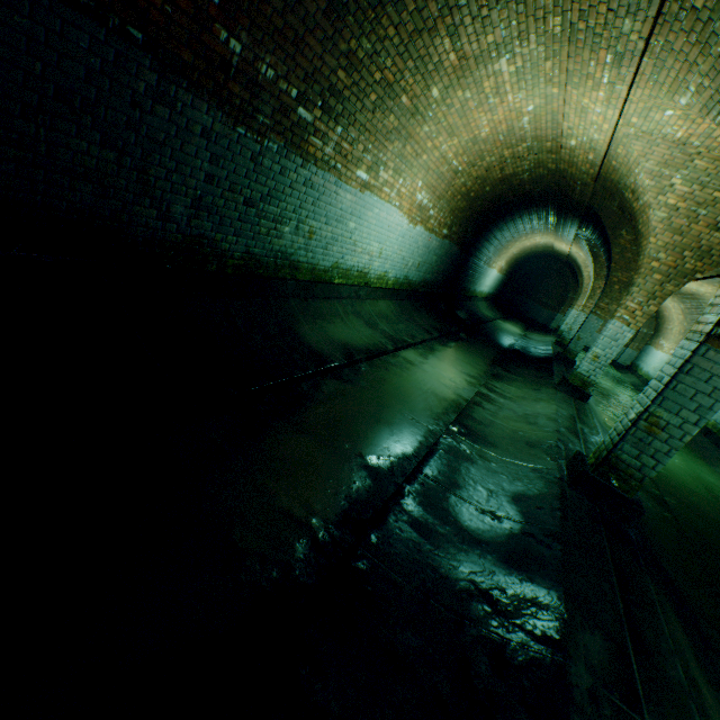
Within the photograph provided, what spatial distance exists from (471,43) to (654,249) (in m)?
5.18

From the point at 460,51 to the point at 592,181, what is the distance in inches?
208

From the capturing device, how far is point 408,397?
5332mm

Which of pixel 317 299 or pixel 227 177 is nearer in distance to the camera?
pixel 227 177

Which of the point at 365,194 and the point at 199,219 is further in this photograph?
the point at 365,194

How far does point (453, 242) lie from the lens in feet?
36.5

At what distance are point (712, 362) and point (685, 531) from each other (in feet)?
12.4

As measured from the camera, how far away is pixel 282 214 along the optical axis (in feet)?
15.3

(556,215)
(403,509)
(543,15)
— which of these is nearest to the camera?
(403,509)

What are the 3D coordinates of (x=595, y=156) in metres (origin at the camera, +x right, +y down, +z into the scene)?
(4.49, -3.86, 6.85)

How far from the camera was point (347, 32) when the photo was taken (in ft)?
12.2

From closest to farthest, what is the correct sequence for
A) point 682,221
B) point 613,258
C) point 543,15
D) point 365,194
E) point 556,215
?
point 543,15, point 365,194, point 682,221, point 613,258, point 556,215

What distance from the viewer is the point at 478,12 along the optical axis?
408cm

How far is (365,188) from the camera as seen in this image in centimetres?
580

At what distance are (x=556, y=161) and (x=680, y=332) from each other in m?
15.9

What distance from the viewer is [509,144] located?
7.45 meters

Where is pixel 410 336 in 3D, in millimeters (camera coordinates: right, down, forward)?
(1110, -511, 7984)

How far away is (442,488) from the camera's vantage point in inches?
134

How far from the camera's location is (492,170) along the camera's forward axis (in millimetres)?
8555

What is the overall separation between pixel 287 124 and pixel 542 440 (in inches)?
200

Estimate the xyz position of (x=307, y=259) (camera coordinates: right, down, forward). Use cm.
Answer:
(-82, -157, 562)

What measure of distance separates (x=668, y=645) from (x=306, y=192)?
18.0 feet

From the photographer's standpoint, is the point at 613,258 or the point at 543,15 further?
the point at 613,258
